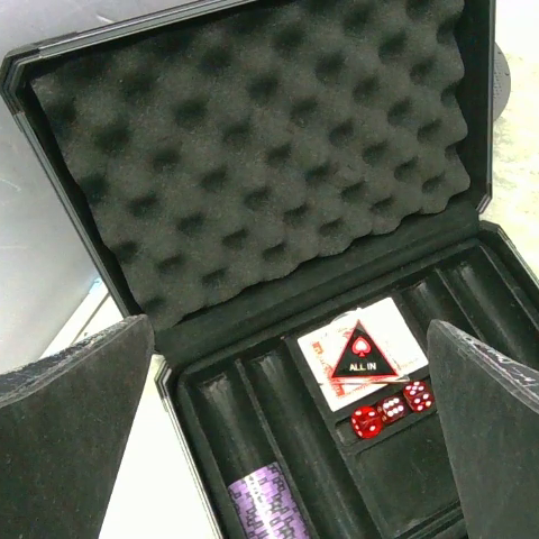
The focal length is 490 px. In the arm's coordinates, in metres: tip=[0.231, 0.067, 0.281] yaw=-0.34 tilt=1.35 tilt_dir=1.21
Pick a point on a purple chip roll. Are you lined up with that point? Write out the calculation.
Purple chip roll: at (267, 510)
Where the gripper would land if it went straight down: (271, 437)
Offset right in the image ≈ 0.000 m
Offset up in the image ≈ -0.050 m
Image right, in the arm's axes = (cos(yaw), sin(yaw)) = (cos(-0.34), sin(-0.34)) = (0.943, -0.333)
Image up, in the arm's axes = (-sin(yaw), cos(yaw)) = (0.333, 0.943)
Move = offset right × image right + offset up × image up = 0.000 × (0.943, -0.333) + (-0.050) × (0.333, 0.943) = (-0.017, -0.047) m
Goal = tip + move = (0.231, 0.067) + (-0.017, -0.047) = (0.214, 0.020) m
Distance to move = √((-0.017)² + (-0.047)²) = 0.050 m
Lined up (within 0.02 m)? 0.050 ≥ 0.02, so no
